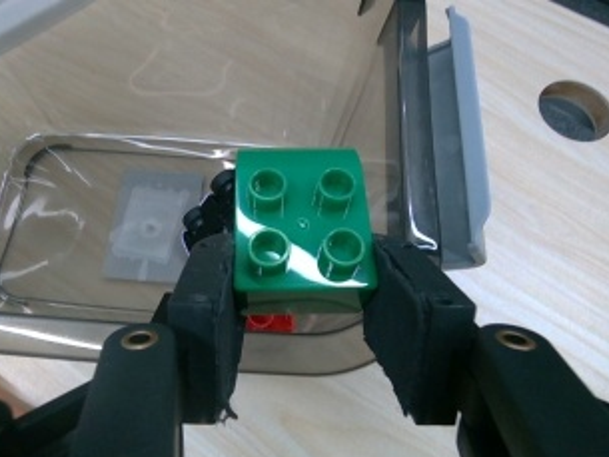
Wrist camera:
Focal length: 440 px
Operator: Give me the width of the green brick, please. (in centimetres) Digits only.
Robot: 3.0
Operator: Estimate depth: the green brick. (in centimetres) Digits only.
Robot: 9.3
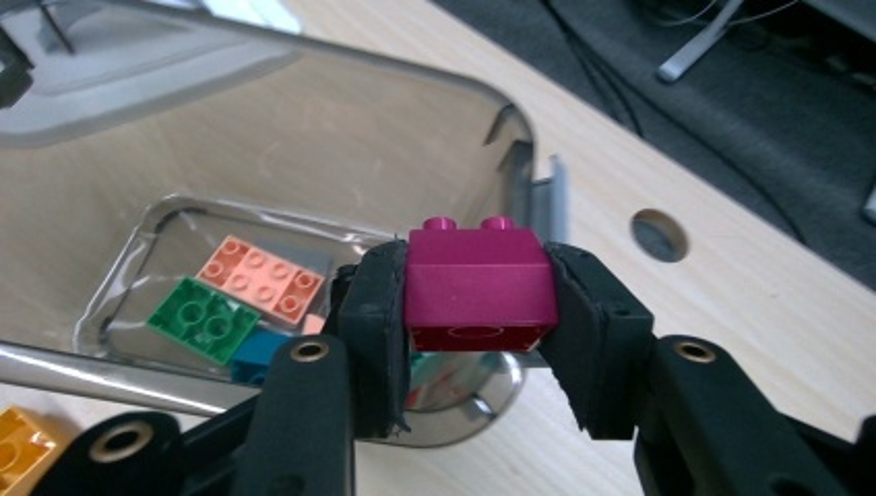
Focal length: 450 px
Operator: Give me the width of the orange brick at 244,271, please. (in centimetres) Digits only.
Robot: 3.1
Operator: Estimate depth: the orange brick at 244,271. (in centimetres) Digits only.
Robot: 25.7
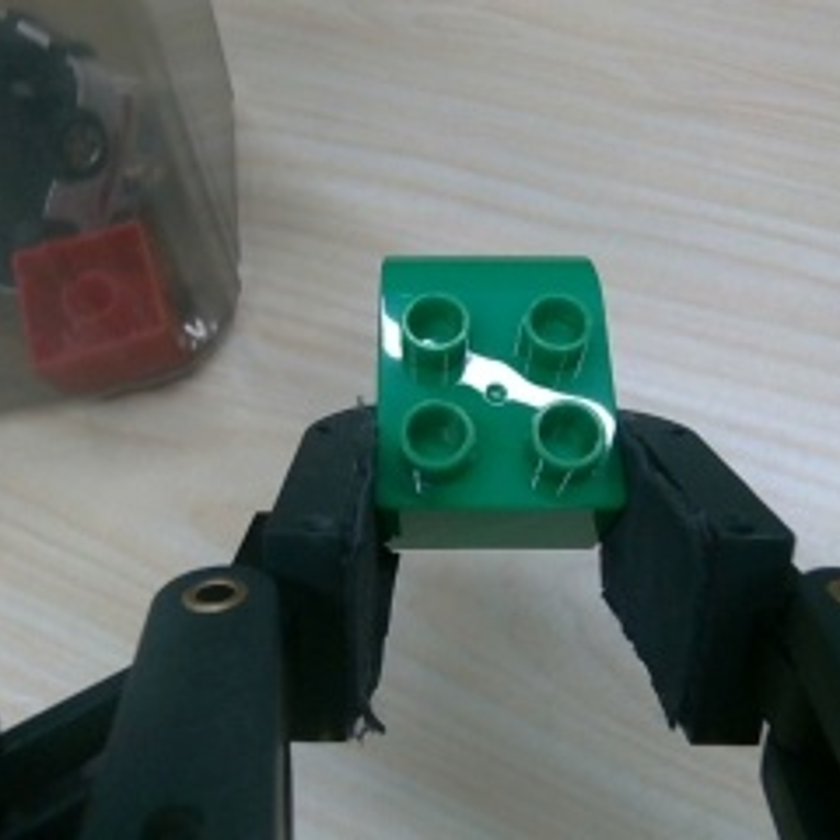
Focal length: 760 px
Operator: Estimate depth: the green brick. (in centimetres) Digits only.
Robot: 9.3
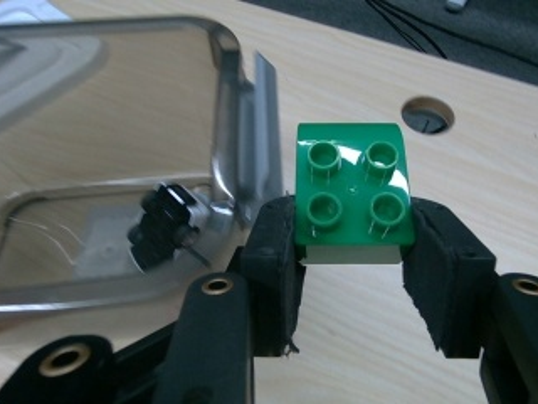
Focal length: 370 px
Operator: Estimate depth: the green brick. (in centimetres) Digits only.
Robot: 9.4
